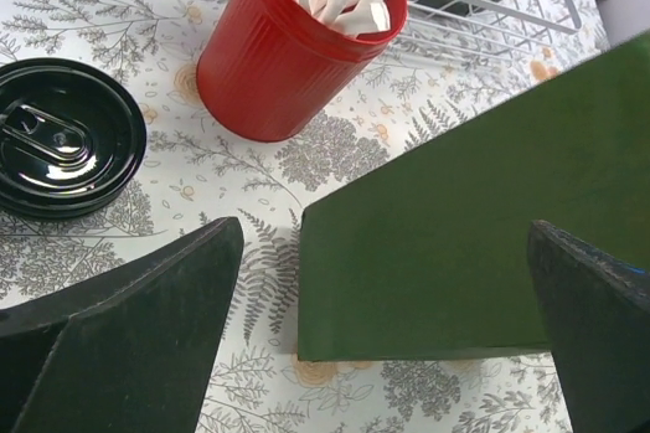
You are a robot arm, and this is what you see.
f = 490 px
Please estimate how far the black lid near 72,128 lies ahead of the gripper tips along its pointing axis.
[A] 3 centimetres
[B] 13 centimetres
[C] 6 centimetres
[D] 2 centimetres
[B]
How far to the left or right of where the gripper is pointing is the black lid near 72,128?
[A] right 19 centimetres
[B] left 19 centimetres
[B]
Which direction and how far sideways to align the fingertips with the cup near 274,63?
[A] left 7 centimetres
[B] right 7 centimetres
[A]
